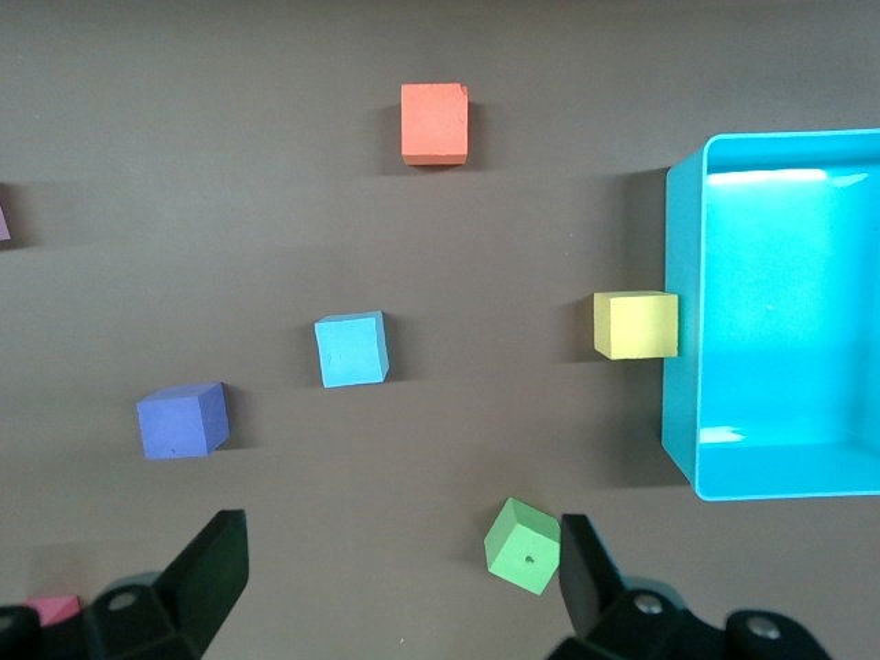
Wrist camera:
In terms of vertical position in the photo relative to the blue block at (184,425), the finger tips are further down.
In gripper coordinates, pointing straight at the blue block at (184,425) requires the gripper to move down.
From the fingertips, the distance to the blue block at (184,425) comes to 42cm.
